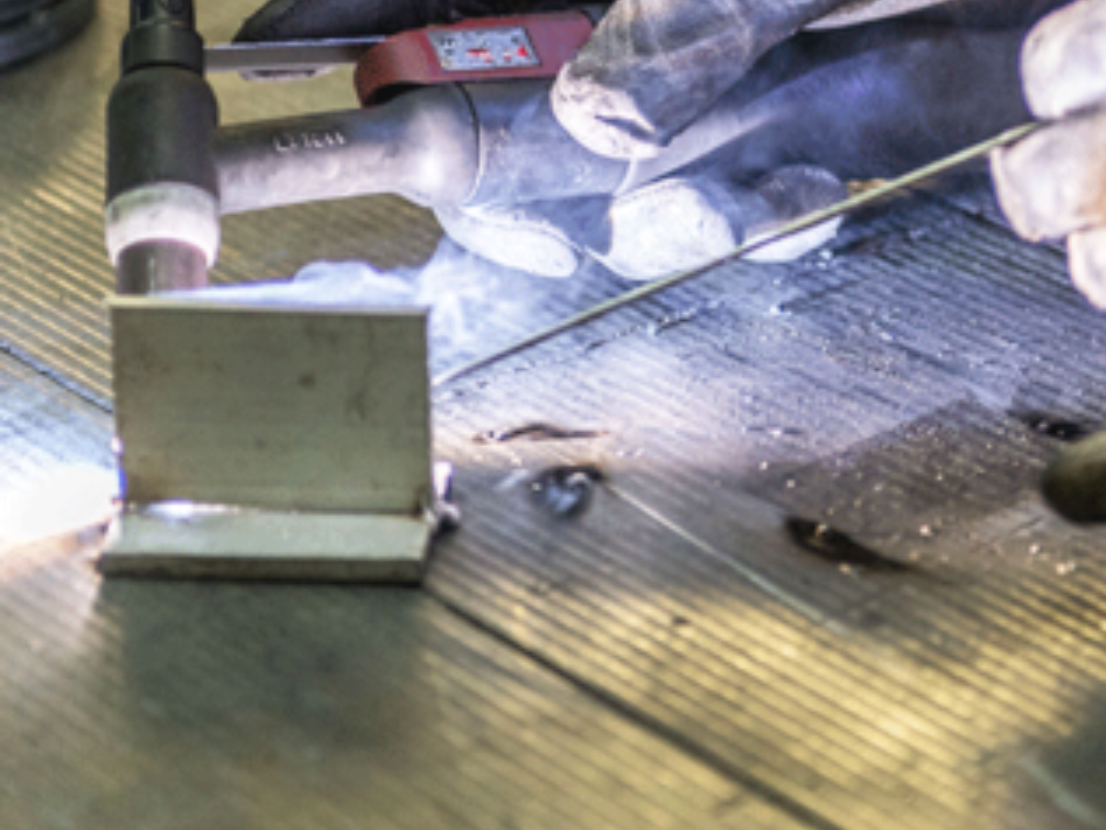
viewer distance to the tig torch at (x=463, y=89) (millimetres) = 729
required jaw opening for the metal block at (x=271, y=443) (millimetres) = 74
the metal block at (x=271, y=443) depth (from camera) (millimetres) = 659
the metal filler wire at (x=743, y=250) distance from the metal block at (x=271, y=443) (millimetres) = 142
